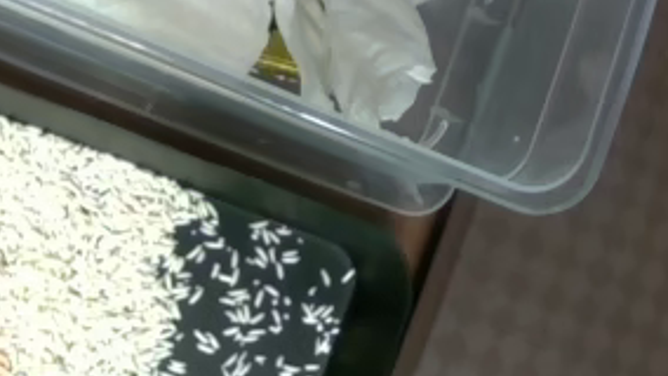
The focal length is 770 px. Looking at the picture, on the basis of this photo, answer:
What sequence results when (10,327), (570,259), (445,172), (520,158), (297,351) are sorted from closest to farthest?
(445,172) < (520,158) < (10,327) < (297,351) < (570,259)

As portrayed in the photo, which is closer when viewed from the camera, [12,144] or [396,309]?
[12,144]

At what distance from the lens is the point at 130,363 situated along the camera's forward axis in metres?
0.282

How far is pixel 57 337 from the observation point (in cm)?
27.6

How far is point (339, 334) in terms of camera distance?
0.987 feet

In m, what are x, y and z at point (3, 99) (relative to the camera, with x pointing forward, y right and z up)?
(0.274, -0.114, 0.031)

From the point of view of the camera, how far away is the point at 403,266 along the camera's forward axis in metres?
0.303

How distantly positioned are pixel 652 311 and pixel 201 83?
231mm

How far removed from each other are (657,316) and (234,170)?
198 mm

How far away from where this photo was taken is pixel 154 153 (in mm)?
284

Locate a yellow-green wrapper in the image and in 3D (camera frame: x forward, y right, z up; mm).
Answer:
(278, 57), at (249, -17, 42)

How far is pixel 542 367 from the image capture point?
12.61 inches

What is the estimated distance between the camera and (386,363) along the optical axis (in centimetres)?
30.1

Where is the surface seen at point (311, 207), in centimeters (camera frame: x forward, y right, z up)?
(29.6, -0.8, -0.7)

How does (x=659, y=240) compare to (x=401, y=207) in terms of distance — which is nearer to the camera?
(x=401, y=207)

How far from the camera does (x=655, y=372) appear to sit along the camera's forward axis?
33.3cm

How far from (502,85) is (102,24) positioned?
154 millimetres
